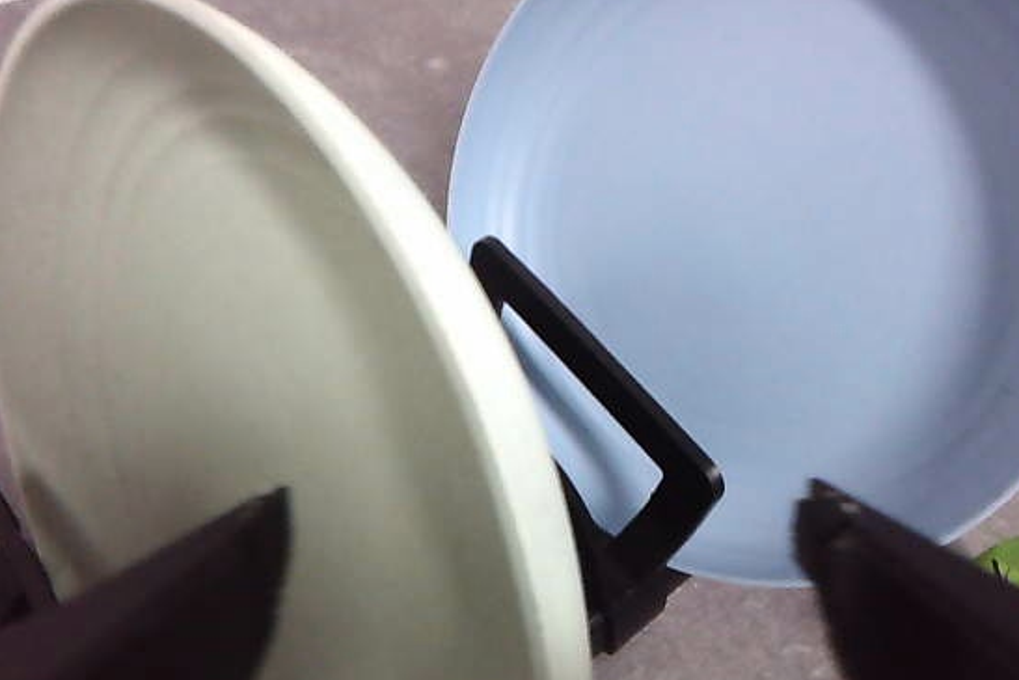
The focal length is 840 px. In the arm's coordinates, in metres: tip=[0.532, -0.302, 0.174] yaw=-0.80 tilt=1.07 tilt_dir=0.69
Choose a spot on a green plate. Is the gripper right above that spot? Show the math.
Green plate: at (272, 435)
Going straight down, the gripper lands at: (546, 511)
Gap right in the picture: about -0.051 m
Gap up in the picture: about 0.030 m
Picture right, in the arm's axes = (cos(yaw), sin(yaw)) = (cos(-0.80), sin(-0.80)) = (0.697, -0.717)
Picture up, in the arm's axes = (-sin(yaw), cos(yaw)) = (0.717, 0.697)
Move = gap right * picture right + gap up * picture up = -0.051 * (0.697, -0.717) + 0.030 * (0.717, 0.697) = (-0.014, 0.057) m
Target = tip + move = (0.532, -0.302) + (-0.014, 0.057) = (0.518, -0.245) m
Length of the move = sqrt((-0.014)^2 + 0.057^2) = 0.059 m
Lined up (within 0.02 m)? 0.059 >= 0.02, so no
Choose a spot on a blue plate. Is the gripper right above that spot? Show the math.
Blue plate: at (813, 207)
Going straight down, the gripper lands at: (546, 511)
Gap right in the picture: about 0.087 m
Gap up in the picture: about 0.130 m
Picture right, in the arm's axes = (cos(yaw), sin(yaw)) = (cos(-0.80), sin(-0.80)) = (0.697, -0.717)
Picture up, in the arm's axes = (-sin(yaw), cos(yaw)) = (0.717, 0.697)
Move = gap right * picture right + gap up * picture up = 0.087 * (0.697, -0.717) + 0.130 * (0.717, 0.697) = (0.154, 0.028) m
Target = tip + move = (0.532, -0.302) + (0.154, 0.028) = (0.686, -0.274) m
Length of the move = sqrt(0.154^2 + 0.028^2) = 0.157 m
Lined up (within 0.02 m)? 0.157 >= 0.02, so no
